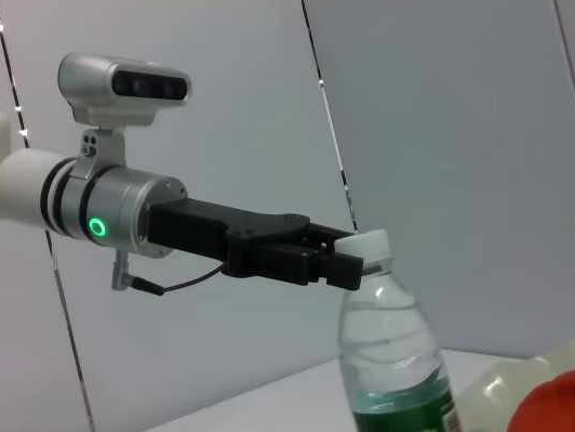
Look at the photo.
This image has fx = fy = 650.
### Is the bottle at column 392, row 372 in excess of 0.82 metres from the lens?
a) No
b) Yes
a) No

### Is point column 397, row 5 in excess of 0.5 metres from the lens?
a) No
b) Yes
b) Yes

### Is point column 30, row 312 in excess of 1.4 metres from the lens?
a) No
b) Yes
a) No

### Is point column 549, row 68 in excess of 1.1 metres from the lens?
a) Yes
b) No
b) No

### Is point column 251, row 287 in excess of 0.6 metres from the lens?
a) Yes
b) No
a) Yes

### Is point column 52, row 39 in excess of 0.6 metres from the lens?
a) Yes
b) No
a) Yes

